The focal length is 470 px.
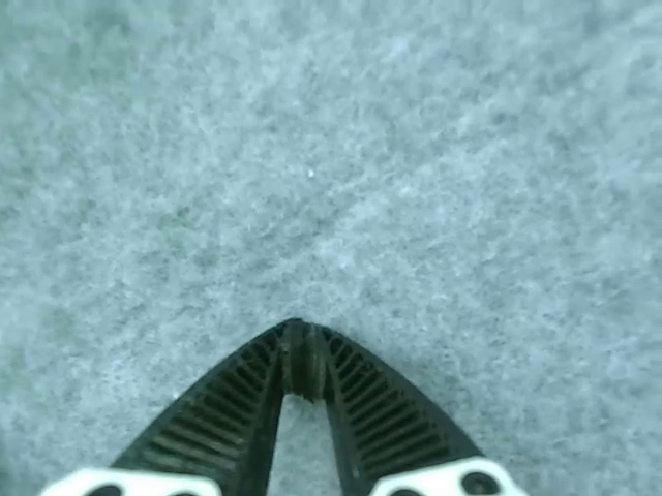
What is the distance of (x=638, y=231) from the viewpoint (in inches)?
4.12

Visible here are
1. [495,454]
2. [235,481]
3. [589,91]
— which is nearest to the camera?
[235,481]

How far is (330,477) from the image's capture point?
127 millimetres

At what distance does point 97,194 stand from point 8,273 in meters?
0.034

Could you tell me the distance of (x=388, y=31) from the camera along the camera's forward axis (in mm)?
99

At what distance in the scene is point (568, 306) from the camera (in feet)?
0.361

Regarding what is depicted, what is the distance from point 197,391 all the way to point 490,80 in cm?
8.9

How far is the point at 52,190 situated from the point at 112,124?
23mm

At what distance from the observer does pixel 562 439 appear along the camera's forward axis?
0.119m

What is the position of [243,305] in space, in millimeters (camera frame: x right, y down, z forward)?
(-25, 14, 117)

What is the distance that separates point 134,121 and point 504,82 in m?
0.083

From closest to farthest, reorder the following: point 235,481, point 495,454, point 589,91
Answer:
1. point 235,481
2. point 589,91
3. point 495,454

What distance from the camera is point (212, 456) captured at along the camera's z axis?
0.081 meters

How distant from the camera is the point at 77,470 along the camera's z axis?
5.29 inches

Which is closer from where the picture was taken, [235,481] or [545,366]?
[235,481]

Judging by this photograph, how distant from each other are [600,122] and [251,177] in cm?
7.8

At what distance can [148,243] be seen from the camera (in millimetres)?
116

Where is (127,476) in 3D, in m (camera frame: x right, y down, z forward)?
(-0.034, 0.036, 0.074)

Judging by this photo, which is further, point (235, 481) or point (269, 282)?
point (269, 282)

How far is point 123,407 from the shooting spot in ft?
0.419

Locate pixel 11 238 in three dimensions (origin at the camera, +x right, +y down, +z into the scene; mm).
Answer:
(-84, -3, 119)

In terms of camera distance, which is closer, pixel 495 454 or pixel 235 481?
pixel 235 481
